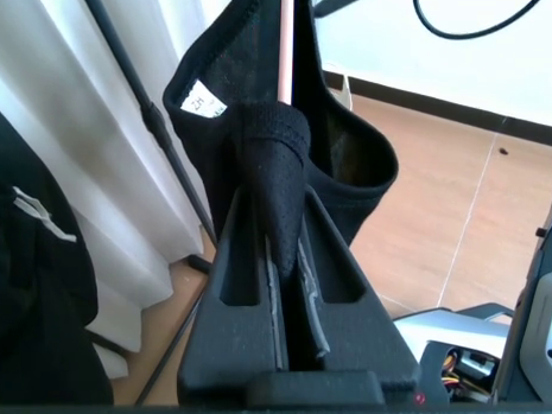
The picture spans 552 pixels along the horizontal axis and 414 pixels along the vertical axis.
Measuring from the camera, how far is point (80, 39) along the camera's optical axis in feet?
2.207

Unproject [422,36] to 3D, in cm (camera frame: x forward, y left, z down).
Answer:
(139.4, -50.9, -60.2)

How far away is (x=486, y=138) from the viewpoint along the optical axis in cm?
155.9

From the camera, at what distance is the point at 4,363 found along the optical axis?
1.225ft

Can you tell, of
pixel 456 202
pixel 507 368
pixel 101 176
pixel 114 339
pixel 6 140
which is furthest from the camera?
pixel 456 202

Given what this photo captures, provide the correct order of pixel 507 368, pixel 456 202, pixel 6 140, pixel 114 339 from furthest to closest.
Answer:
pixel 456 202 > pixel 114 339 > pixel 6 140 > pixel 507 368

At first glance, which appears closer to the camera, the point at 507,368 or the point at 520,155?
the point at 507,368

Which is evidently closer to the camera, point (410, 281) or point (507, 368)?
point (507, 368)

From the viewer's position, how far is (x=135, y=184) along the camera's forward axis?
964 millimetres

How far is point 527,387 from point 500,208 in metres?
1.198

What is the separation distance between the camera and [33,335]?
0.411 meters

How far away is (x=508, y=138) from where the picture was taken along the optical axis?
1546 millimetres

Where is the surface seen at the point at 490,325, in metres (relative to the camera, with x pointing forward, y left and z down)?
(0.966, -0.513, 0.286)

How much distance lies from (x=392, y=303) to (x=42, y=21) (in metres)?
1.166

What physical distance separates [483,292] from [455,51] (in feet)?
2.683

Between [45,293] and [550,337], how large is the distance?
528 mm

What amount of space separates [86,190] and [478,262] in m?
1.200

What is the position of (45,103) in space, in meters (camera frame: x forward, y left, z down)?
(0.681, 0.427, -0.192)

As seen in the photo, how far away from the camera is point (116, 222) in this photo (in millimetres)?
989

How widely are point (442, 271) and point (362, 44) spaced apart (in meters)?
0.897

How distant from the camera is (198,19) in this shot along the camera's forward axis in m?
0.848

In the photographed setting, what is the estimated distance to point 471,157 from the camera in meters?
1.522
